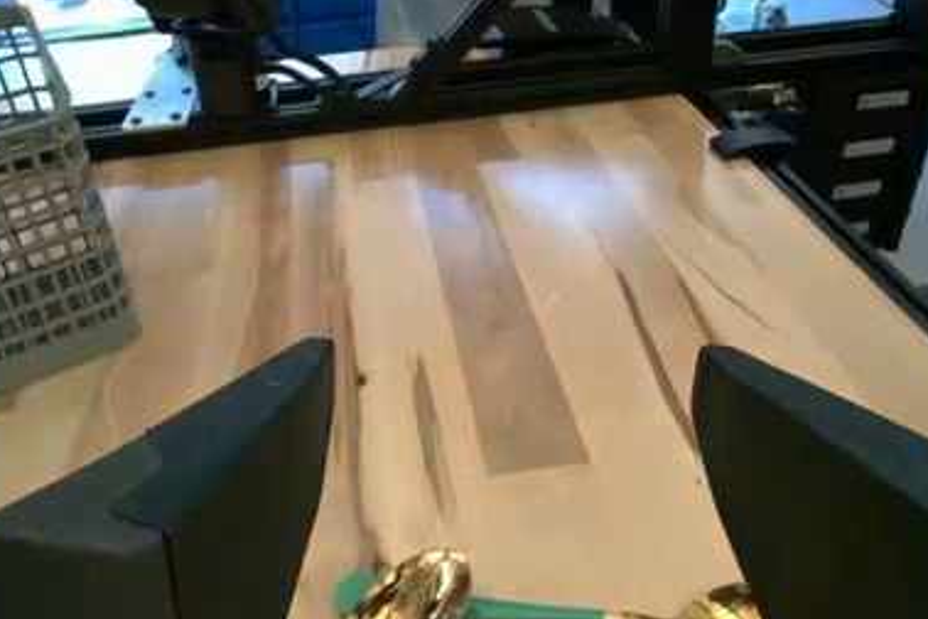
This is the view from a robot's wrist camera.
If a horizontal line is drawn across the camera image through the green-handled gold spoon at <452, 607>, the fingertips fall above it.
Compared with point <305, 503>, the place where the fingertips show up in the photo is higher.
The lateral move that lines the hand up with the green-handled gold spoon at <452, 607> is 0.8 centimeters to the left.
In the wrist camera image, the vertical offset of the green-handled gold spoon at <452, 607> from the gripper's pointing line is 15.4 centimeters down.
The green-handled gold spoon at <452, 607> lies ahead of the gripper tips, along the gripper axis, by 11.6 centimeters.
